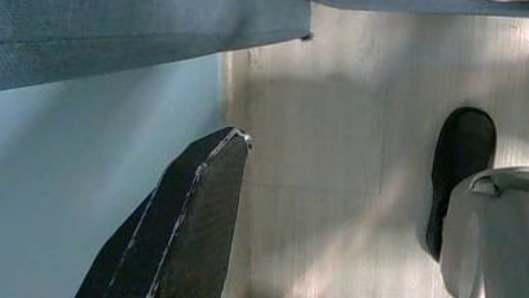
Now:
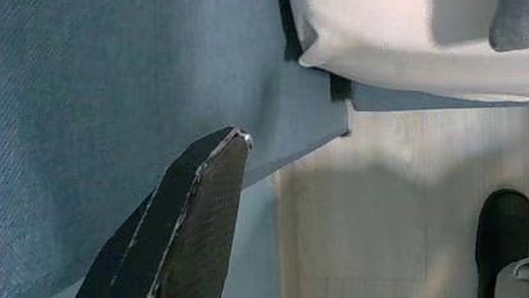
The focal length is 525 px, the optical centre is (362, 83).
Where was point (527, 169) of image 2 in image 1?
[493, 86]
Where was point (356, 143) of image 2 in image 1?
[317, 48]
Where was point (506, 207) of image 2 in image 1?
[467, 125]
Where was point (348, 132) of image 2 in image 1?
[310, 36]
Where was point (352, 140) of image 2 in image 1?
[313, 45]
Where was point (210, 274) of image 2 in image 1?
on the gripper
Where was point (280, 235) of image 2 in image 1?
hidden
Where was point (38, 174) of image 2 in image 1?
out of view
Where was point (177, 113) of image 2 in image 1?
out of view
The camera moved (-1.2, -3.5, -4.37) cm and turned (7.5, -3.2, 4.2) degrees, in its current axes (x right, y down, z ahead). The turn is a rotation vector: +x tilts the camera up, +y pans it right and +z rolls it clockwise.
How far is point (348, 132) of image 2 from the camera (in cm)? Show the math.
In image 1: (310, 36)
Lens distortion: small
Without the rotation = (310, 36) rotated by (-7.5, 3.2, -4.2) degrees = (339, 108)
Disparity in y = 108 - 132 = -24 px
Pixels from centre = 108 - 83 = 25 px
Depth = (focal length * move down - pixels from centre * move ahead) / disparity = (525 * (-3.5) - 25 * (-4.37)) / (-24) = (-1837.5 - (-109.25)) / (-24) = -1728.25 / (-24) = 72.0 cm
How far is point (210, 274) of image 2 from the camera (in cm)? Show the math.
In image 1: it moves with the camera, so can't triangulate
Depth by eye ~ 8.7 cm
